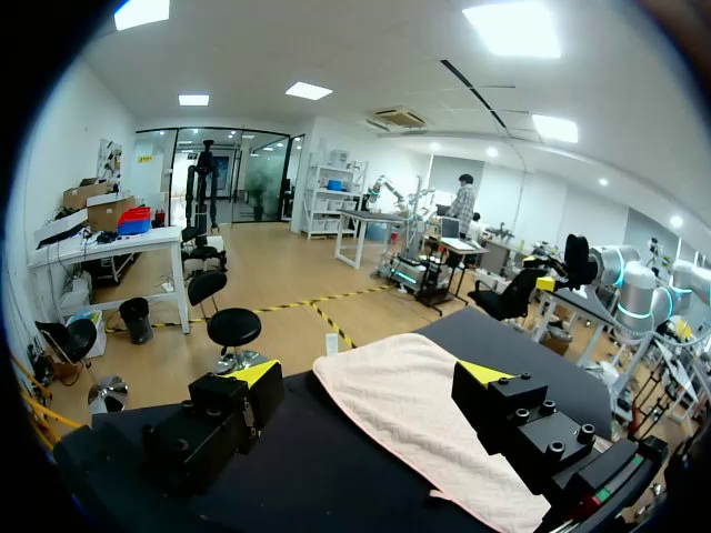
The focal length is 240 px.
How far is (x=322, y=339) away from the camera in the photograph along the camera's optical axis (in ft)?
5.278

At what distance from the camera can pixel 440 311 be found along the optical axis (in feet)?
7.472

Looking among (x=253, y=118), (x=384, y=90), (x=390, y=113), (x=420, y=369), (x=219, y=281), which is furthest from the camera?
(x=253, y=118)

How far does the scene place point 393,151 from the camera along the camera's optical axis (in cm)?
402.3

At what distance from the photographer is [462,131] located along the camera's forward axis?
2906mm

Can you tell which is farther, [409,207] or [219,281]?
[409,207]

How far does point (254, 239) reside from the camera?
11.081 feet

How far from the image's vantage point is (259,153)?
3.611 m

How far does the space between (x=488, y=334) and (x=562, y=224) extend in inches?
160.56

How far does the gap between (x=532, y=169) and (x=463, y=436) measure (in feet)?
15.146

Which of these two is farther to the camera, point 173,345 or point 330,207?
point 330,207

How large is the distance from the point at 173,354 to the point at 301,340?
90.2cm

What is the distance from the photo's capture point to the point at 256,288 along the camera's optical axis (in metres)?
2.049

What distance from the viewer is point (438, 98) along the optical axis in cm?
209.6

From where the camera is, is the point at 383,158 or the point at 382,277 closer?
the point at 382,277

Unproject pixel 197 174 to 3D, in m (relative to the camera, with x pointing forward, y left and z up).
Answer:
(1.831, 1.746, 1.047)

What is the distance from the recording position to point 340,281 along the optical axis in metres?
2.547

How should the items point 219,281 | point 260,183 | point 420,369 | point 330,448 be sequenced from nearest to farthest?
point 330,448, point 420,369, point 219,281, point 260,183

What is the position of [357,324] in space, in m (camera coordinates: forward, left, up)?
(1.859, 0.061, -0.398)

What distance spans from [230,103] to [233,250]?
231.1 cm

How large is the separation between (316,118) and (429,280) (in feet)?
9.967

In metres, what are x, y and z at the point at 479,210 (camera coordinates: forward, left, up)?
(4.122, -2.249, 1.273)

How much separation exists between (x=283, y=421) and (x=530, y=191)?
4.750 m
